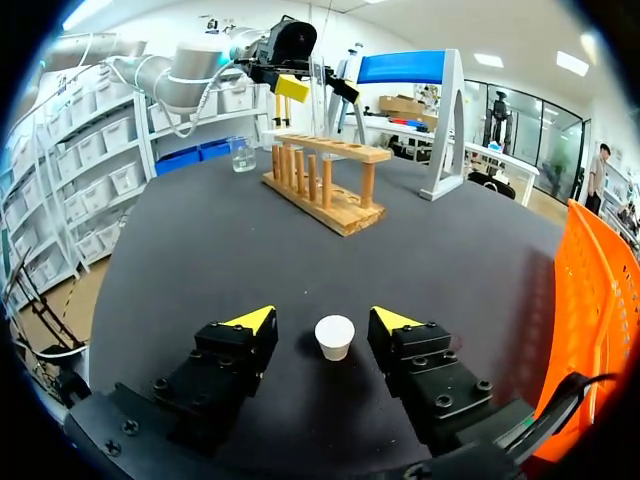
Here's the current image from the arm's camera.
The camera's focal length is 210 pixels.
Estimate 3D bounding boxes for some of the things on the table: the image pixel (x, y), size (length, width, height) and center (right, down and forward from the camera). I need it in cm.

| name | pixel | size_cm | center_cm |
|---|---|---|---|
| small white cup | [334, 334] | [2.1, 1.9, 2.6] | [0.8, 6.0, 11.5] |

